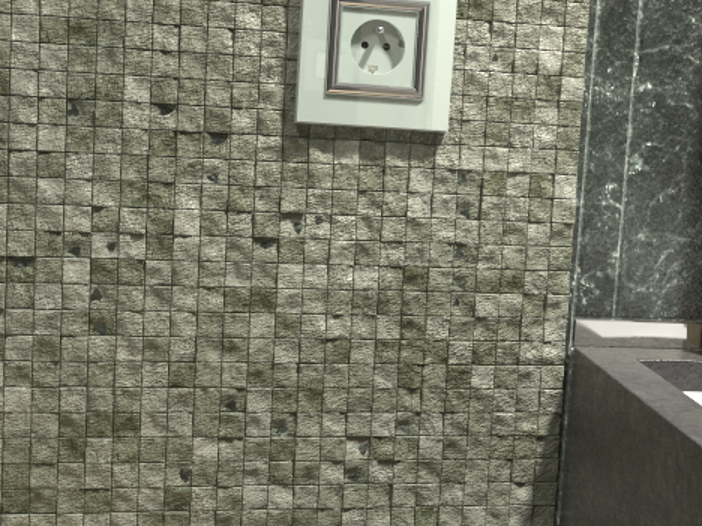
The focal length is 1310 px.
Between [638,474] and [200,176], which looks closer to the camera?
[638,474]

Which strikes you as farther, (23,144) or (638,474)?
(23,144)

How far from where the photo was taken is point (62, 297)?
1055mm

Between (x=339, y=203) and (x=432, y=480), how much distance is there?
0.82ft

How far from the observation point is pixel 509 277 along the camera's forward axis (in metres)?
1.09

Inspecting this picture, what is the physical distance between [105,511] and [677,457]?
1.55 feet

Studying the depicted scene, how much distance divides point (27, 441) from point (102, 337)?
99 mm

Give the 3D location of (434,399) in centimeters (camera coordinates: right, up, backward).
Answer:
(7, -11, -110)

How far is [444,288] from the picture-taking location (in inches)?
42.8

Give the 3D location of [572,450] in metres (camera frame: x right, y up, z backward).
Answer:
(0.19, -0.16, -1.10)

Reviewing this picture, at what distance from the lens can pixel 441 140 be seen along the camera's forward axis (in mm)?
1067

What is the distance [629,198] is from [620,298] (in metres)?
0.09

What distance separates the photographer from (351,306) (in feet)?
3.56

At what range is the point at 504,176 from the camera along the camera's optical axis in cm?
108

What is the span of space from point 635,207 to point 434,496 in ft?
0.98

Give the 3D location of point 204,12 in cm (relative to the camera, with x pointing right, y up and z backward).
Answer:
(-11, 19, -103)

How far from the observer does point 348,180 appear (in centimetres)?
106

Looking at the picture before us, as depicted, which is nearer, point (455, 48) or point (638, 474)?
point (638, 474)

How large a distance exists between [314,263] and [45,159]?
220 mm

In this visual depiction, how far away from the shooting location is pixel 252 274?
107cm

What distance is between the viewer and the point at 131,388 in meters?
1.07
